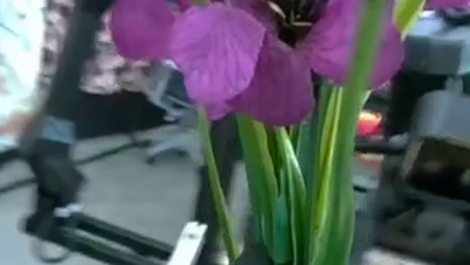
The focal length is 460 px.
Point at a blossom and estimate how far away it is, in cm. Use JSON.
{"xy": [248, 44], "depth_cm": 7.7}
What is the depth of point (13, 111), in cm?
246.5
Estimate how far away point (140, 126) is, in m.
3.97
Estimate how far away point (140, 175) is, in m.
3.31
